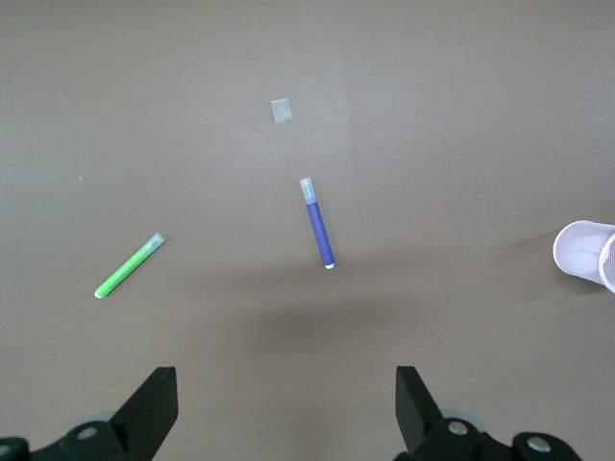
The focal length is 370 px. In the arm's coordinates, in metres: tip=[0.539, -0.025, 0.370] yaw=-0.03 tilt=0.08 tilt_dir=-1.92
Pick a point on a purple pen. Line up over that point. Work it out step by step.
Purple pen: pixel (319, 223)
Spot straight below the gripper: (309, 236)
Error right in the picture ≈ 0.013 m
Error up in the picture ≈ 0.020 m
Picture right, in the arm's axes = (cos(yaw), sin(yaw)) = (cos(-0.03), sin(-0.03)) = (1.000, -0.030)
Picture up, in the arm's axes = (-sin(yaw), cos(yaw)) = (0.030, 1.000)
Move = error right × picture right + error up × picture up = 0.013 × (1.000, -0.030) + 0.020 × (0.030, 1.000) = (0.014, 0.020) m
New position = tip + move = (0.539, -0.025) + (0.014, 0.020) = (0.553, -0.005) m
Distance to move = √(0.014² + 0.020²) = 0.024 m
Lined up before the move (within 0.02 m)? 0.024 ≥ 0.02, so no
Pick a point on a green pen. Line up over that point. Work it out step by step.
Green pen: pixel (129, 265)
Spot straight below the gripper: (309, 236)
Error right in the picture ≈ -0.262 m
Error up in the picture ≈ -0.038 m
Picture right, in the arm's axes = (cos(yaw), sin(yaw)) = (cos(-0.03), sin(-0.03)) = (1.000, -0.030)
Picture up, in the arm's axes = (-sin(yaw), cos(yaw)) = (0.030, 1.000)
Move = error right × picture right + error up × picture up = -0.262 × (1.000, -0.030) + (-0.038) × (0.030, 1.000) = (-0.263, -0.030) m
New position = tip + move = (0.539, -0.025) + (-0.263, -0.030) = (0.276, -0.055) m
Distance to move = √((-0.263)² + (-0.030)²) = 0.265 m
Lined up before the move (within 0.02 m)? 0.265 ≥ 0.02, so no
